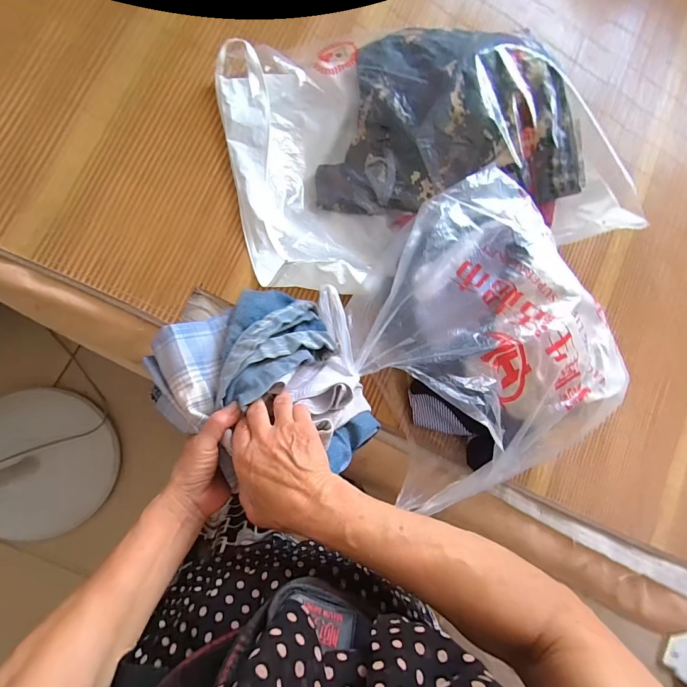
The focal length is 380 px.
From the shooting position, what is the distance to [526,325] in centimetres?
45.9

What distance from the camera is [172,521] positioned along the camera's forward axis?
33.0cm

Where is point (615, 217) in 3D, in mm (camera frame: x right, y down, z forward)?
(447, -207, 617)

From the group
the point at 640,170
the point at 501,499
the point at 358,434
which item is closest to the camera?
the point at 358,434

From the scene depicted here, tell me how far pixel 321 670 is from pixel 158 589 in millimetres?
198

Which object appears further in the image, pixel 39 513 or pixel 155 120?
pixel 39 513

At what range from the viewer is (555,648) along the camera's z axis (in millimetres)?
234

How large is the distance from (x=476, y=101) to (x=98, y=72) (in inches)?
22.54

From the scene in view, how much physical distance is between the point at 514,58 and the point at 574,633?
0.718 meters

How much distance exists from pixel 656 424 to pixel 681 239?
38.2cm

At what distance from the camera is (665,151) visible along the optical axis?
2.594ft

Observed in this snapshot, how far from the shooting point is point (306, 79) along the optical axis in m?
0.590

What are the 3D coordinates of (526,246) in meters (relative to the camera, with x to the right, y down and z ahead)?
(0.234, -0.124, 0.479)

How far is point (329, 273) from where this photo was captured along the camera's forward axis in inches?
21.54

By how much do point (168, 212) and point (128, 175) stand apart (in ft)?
0.260

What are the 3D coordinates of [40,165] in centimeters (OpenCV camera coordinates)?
(-43.4, -25.6, 53.9)

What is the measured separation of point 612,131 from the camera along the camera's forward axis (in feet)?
2.533

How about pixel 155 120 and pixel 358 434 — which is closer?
pixel 358 434

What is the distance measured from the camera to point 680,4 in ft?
2.698

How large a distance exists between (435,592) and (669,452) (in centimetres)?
75.9

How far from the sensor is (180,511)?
1.109 ft

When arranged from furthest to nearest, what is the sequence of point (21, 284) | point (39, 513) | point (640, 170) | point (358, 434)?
point (39, 513), point (640, 170), point (21, 284), point (358, 434)

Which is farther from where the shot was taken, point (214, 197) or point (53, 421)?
point (53, 421)
